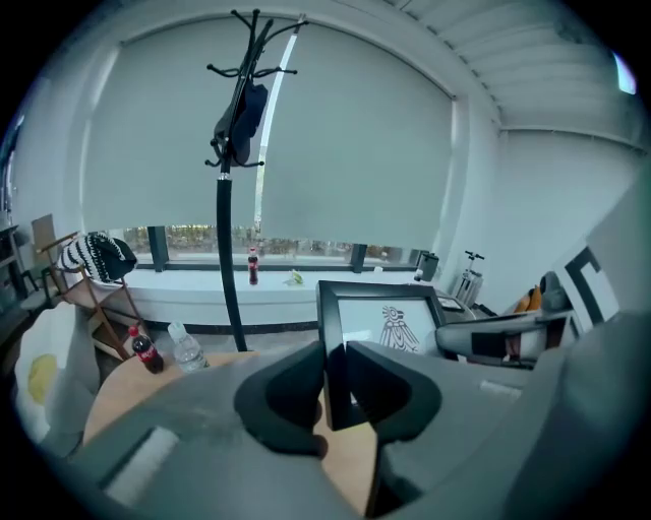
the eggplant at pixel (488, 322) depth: no eggplant visible
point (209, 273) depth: 94.9 centimetres
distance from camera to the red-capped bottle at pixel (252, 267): 89.2 centimetres
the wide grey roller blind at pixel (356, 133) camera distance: 87.0 centimetres
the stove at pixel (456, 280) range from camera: stove not found
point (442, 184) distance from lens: 121.7 centimetres
